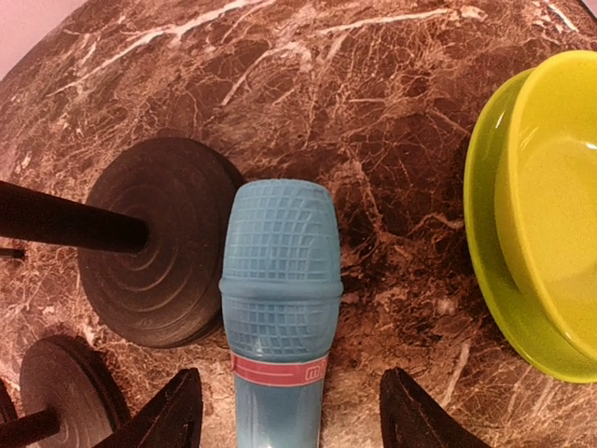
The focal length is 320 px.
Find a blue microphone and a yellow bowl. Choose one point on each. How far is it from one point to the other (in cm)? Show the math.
Blue microphone: at (281, 285), depth ≈ 9.8 cm
Yellow bowl: at (546, 181), depth ≈ 10.7 cm
Gap in the image plane ≈ 12.0 cm
Depth gap = 10.7 - 9.8 = 0.9 cm
Distance = √(gap in the image plane² + depth gap²) = √(12.0² + 0.9²) = 12.0 cm
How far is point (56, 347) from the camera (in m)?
0.151
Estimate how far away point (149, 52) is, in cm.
18.6
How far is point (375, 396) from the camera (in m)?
0.124
